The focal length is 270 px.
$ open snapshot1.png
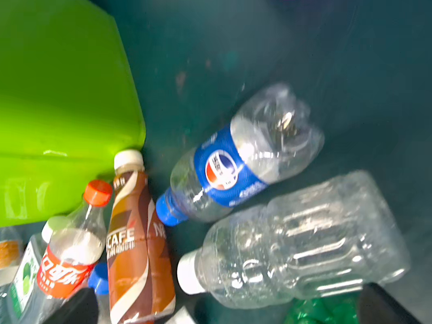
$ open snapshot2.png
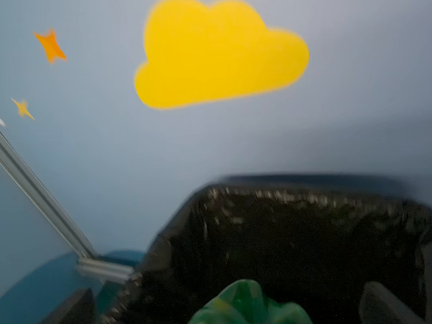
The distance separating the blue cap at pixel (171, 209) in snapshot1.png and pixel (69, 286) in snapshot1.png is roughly 182 mm.
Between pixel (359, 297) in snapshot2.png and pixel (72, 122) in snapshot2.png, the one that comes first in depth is pixel (359, 297) in snapshot2.png.
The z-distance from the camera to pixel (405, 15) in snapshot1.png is 185 mm.
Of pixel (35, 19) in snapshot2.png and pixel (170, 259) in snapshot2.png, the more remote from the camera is pixel (35, 19) in snapshot2.png.
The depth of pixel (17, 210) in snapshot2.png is 720 mm.
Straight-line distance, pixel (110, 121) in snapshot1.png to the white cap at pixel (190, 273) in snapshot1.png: 173 mm.
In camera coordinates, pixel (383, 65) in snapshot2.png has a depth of 265 mm.
